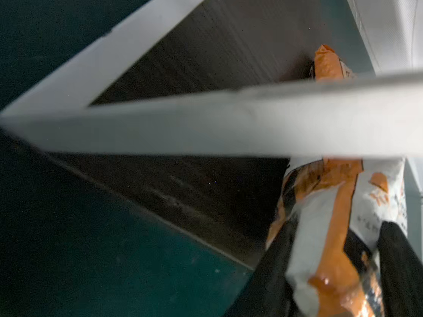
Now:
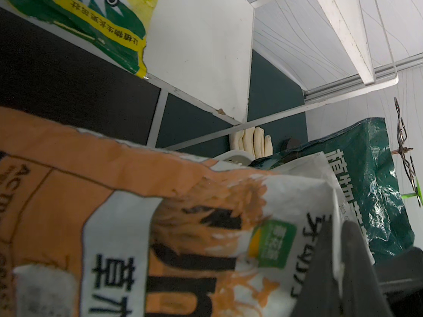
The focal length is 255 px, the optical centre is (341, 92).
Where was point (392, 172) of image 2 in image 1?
out of view
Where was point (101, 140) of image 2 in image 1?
moved
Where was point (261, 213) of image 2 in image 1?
moved
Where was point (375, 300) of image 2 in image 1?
on the gripper
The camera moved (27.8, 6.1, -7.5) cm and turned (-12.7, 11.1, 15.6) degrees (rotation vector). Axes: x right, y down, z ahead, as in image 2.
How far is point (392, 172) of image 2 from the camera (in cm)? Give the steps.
Same point in image 1: out of view, so can't triangulate
Estimated depth ≈ 37.8 cm
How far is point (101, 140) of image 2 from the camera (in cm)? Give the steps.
Same point in image 1: it moved, so can't triangulate
Estimated depth ≈ 11.7 cm
